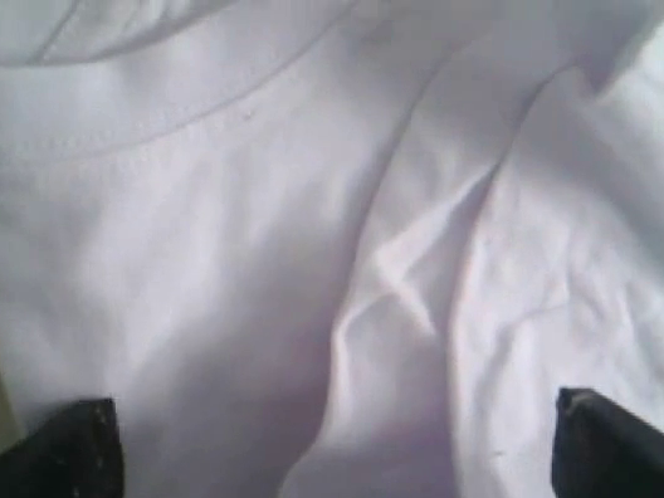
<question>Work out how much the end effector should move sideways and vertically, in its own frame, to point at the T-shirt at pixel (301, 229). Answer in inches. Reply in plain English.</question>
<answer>Aligning the claw with the T-shirt at pixel (301, 229) in the tool frame takes 0.3 inches to the left and 1.3 inches up.</answer>
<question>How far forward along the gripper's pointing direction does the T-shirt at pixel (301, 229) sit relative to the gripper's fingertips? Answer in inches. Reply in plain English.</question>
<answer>The axial distance from the jaws to the T-shirt at pixel (301, 229) is 1.3 inches.</answer>
